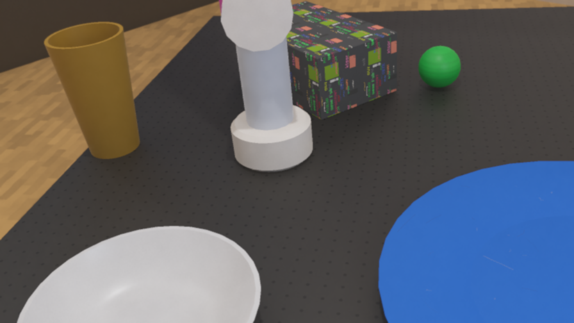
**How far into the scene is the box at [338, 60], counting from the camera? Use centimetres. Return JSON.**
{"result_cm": 55.7}

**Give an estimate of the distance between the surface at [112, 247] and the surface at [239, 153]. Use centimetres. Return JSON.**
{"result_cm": 15.2}

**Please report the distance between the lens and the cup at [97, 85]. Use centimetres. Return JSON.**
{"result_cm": 50.4}

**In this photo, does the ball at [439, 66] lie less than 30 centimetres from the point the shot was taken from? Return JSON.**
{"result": false}

